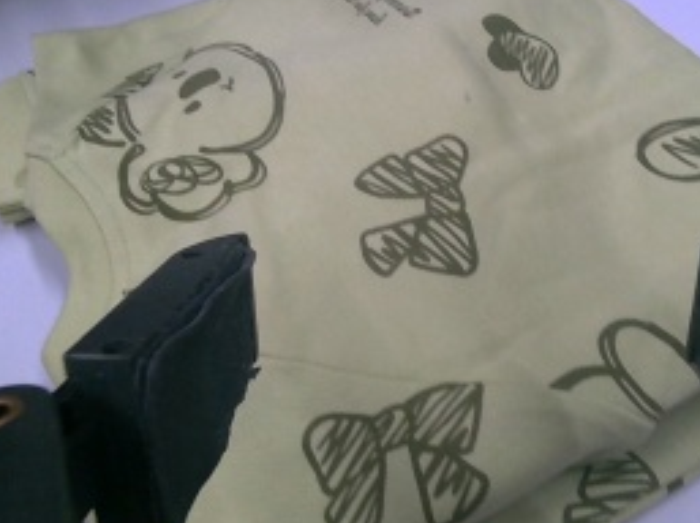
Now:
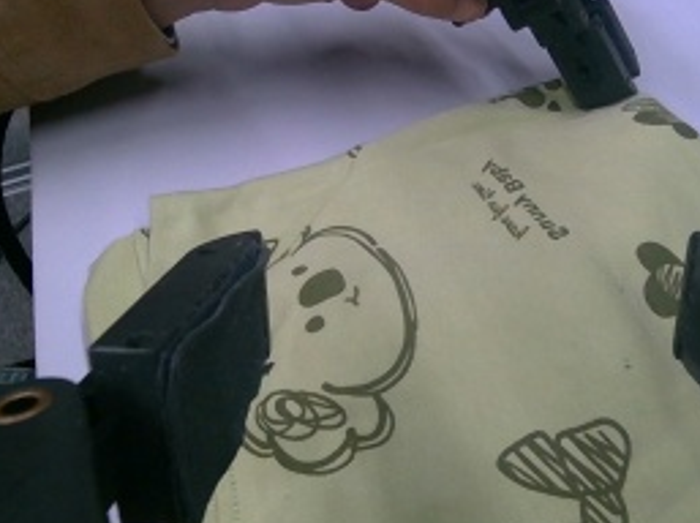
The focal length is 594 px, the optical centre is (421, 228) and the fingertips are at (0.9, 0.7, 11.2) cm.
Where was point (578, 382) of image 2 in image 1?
[424, 113]
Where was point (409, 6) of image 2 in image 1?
out of view
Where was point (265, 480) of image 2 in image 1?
[152, 232]
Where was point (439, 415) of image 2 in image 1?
[304, 158]
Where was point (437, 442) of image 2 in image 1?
[303, 179]
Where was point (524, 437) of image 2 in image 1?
[377, 160]
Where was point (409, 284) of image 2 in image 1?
[280, 71]
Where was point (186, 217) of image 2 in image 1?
[70, 49]
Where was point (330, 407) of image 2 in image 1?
[208, 165]
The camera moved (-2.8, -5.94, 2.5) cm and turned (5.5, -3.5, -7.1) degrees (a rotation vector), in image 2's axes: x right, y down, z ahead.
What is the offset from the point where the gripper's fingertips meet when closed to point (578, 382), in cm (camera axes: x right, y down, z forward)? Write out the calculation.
Match in image 1: (424, 113)
Lens distortion: small
Without the rotation = (424, 113) rotated by (-5.5, 3.5, 7.1) degrees = (471, 174)
Disparity in y = 174 - 382 = -208 px
Pixels from centre = 174 - 228 = -54 px
Depth = (focal length × move down - pixels from centre × move ahead) / disparity = (594 × (-5.94) - (-54) × 2.5) / (-208) = (-3528.36 - (-135)) / (-208) = -3393.36 / (-208) = 16.3 cm
Right of the camera = (x - centre x) × depth / focal length = (578 - 421) × 16.3 / 594 = 4.3 cm
Down from the camera = (y - centre y) × depth / focal length = (382 - 228) × 16.3 / 594 = 4.2 cm
Offset = (right, down, depth) - fingertips = (4.3, 4.2, 16.3) - (0.9, 0.7, 11.2) = (3.4, 3.5, 5.1) cm
Between the fingers? no
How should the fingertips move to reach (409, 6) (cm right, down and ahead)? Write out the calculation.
Match in image 1: out of view, so can't triangulate
Depth by eye ≈ 23.1 cm
Right of the camera = (x - centre x) × depth / focal length = (409 - 421) × 23.1 / 594 = -0.5 cm
Down from the camera = (y - centre y) × depth / focal length = (6 - 228) × 23.1 / 594 = -8.6 cm
Offset = (right, down, depth) - fingertips = (-0.5, -8.6, 23.1) - (0.9, 0.7, 11.2) = (-1.4, -9.3, 11.9) cm
Between the fingers? no
